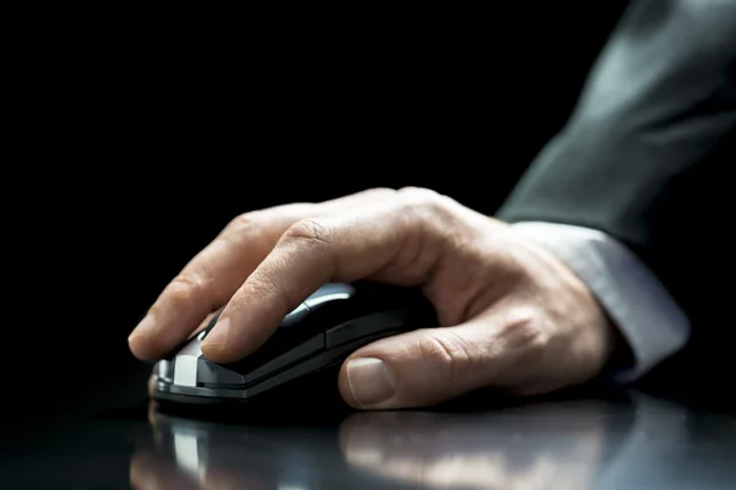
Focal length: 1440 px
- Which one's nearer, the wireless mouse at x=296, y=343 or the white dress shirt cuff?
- The wireless mouse.
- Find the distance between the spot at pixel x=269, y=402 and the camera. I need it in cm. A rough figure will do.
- Approximately 47 centimeters.
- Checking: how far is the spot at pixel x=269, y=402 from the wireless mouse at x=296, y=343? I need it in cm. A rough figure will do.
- Approximately 2 centimeters.
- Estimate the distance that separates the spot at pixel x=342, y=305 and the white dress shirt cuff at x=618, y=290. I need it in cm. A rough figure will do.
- Approximately 12 centimeters.
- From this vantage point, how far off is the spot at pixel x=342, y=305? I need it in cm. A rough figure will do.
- Approximately 48 centimeters.
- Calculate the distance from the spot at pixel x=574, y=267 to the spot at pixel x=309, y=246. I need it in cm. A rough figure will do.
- Approximately 12 centimeters.
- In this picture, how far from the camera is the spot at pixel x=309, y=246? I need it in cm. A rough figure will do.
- Approximately 47 centimeters.
